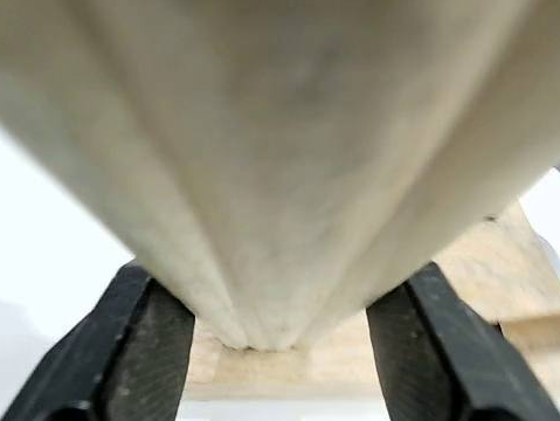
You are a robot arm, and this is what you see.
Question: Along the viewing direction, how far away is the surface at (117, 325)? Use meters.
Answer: 0.06m

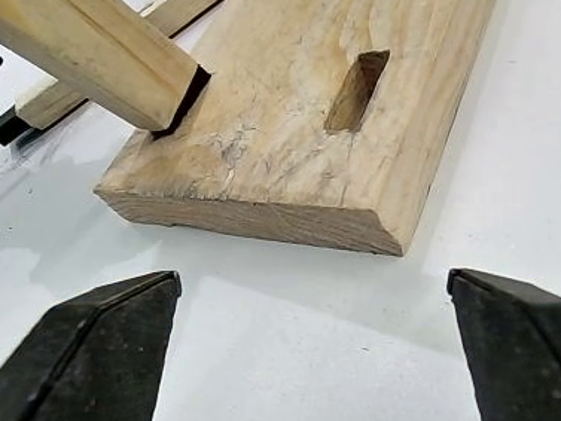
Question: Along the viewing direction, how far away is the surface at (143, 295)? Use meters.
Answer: 0.08m

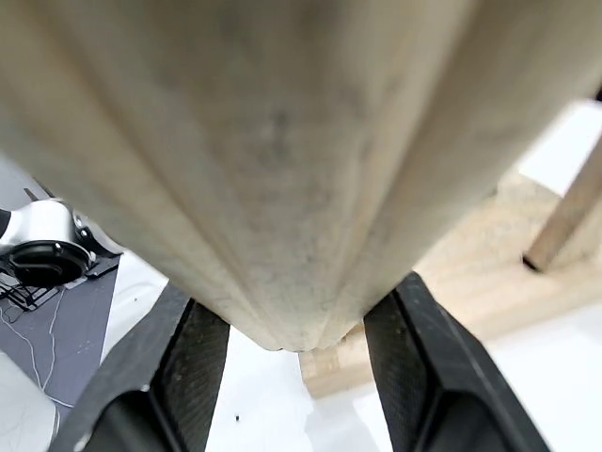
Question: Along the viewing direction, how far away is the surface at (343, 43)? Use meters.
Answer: 0.03m

